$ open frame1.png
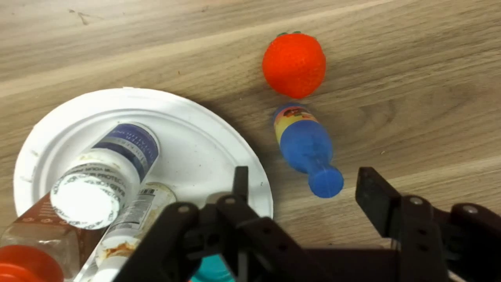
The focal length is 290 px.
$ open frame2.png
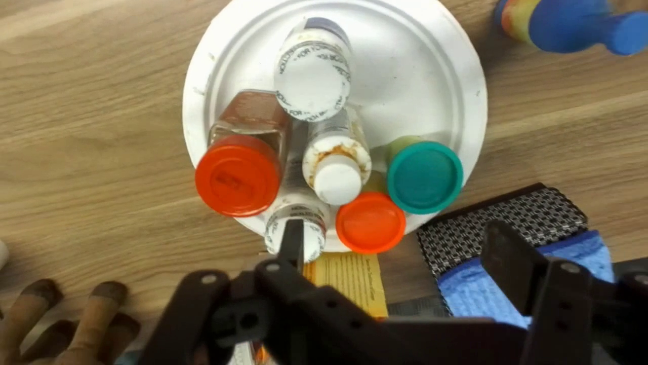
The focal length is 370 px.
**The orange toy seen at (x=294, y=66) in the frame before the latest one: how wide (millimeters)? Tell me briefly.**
44 mm wide.

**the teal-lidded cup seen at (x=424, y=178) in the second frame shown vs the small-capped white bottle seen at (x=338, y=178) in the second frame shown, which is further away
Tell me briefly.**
The teal-lidded cup is the farther one.

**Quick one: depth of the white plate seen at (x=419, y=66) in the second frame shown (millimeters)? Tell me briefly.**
Looks like 262 mm.

